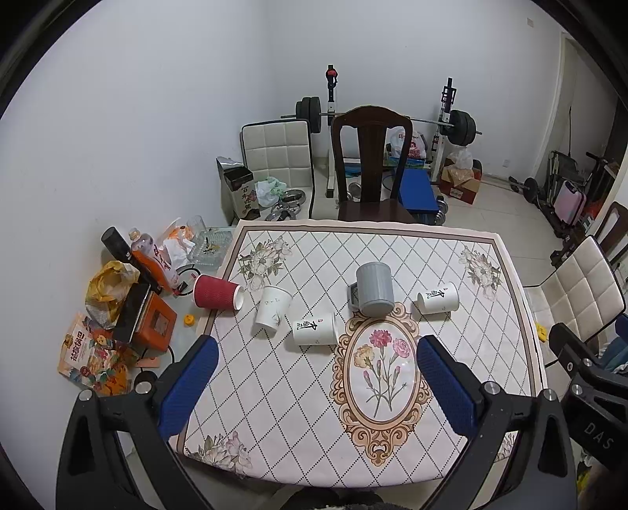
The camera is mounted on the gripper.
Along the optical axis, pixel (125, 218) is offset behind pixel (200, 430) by 0.145 meters.
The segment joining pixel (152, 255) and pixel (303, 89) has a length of 2.054 meters.
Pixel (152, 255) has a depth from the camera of 0.525 meters.
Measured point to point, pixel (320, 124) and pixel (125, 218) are 1.730 meters apart.
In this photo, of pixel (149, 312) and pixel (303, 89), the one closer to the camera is pixel (149, 312).
